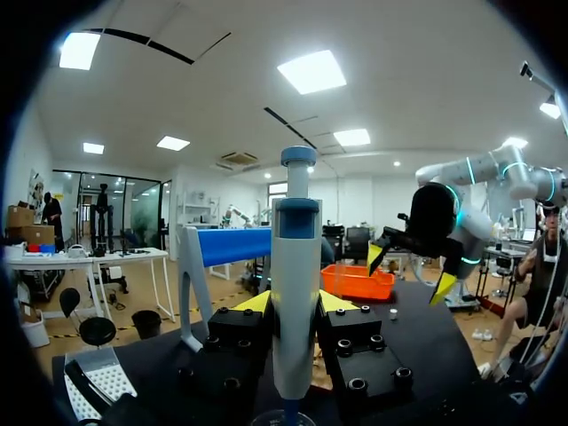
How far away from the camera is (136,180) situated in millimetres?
4042

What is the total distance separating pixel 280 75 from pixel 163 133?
2.38 metres

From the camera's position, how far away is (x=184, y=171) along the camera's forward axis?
425.0 cm

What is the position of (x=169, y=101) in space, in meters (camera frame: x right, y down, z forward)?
(-1.671, -1.633, 1.737)

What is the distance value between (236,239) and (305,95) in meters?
2.34

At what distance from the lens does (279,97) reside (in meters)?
2.04

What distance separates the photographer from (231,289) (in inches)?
104.62

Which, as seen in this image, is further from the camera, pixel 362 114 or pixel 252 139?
pixel 252 139

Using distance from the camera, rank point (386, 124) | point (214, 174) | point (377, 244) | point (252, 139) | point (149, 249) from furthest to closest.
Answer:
point (214, 174) → point (252, 139) → point (386, 124) → point (149, 249) → point (377, 244)

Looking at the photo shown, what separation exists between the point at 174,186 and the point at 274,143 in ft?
9.57

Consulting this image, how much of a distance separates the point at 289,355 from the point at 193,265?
0.804ft

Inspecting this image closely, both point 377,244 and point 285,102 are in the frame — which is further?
point 285,102

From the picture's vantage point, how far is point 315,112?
7.888 ft

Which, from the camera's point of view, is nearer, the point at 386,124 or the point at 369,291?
the point at 369,291

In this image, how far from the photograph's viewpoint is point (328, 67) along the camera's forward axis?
1.38 metres

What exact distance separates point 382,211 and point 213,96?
16.155 ft

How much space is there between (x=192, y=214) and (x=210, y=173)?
4.347 ft

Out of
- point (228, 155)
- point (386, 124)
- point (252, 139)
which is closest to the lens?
point (386, 124)

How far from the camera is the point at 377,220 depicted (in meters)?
5.03

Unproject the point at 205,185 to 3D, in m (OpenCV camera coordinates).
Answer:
(-2.473, -1.048, 4.811)

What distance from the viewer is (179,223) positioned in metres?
4.14

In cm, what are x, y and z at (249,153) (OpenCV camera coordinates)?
(-100.1, -156.3, 403.0)

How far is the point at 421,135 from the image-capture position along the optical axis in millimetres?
2613
